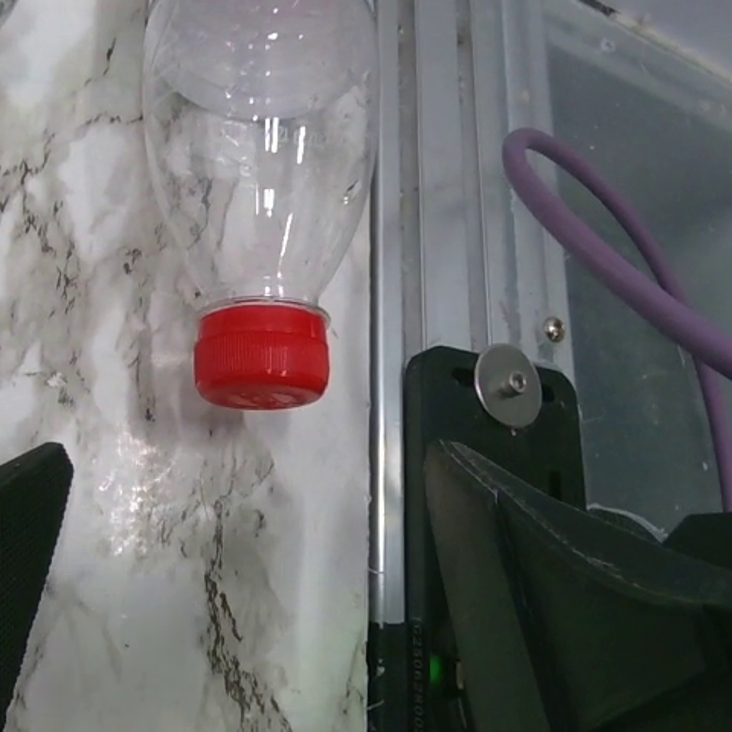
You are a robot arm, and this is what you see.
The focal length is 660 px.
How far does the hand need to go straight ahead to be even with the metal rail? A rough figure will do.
3 in
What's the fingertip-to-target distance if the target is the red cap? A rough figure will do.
1 in
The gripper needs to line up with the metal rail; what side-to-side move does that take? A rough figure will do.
2 in right
